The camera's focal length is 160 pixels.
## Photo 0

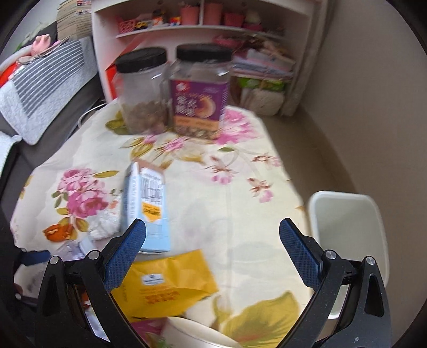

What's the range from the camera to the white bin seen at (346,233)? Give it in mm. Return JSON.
{"result_mm": 306}
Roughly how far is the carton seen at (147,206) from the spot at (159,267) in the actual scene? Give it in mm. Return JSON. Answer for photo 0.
{"result_mm": 71}
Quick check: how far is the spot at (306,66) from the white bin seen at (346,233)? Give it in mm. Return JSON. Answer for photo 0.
{"result_mm": 725}
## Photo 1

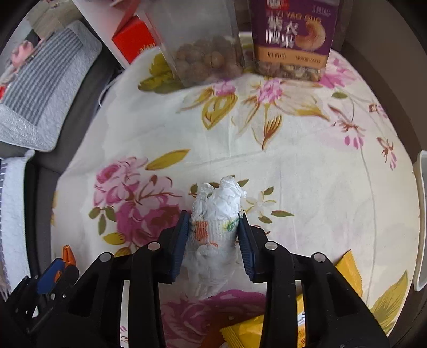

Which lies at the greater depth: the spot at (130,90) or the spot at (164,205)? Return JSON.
{"result": "spot at (130,90)"}
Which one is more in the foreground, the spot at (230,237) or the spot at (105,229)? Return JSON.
{"result": "spot at (230,237)"}
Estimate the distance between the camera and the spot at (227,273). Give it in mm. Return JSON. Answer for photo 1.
{"result_mm": 100}
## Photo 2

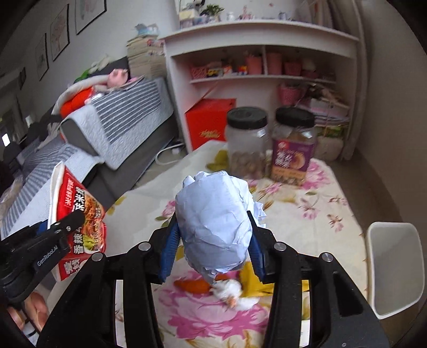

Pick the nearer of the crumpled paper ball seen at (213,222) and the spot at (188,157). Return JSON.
{"result": "crumpled paper ball seen at (213,222)"}
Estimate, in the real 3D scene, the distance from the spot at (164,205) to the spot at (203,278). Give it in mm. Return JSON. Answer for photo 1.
{"result_mm": 81}
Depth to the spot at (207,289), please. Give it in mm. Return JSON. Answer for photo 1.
{"result_mm": 100}
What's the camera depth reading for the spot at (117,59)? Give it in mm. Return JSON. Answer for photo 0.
{"result_mm": 189}
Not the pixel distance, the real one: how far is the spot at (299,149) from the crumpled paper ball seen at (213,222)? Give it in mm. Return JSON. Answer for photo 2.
{"result_mm": 294}
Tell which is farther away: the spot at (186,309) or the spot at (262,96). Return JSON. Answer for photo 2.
{"result": "spot at (262,96)"}
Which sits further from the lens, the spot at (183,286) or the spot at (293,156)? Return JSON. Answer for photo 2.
{"result": "spot at (293,156)"}
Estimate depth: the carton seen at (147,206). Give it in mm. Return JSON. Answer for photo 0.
{"result_mm": 176}
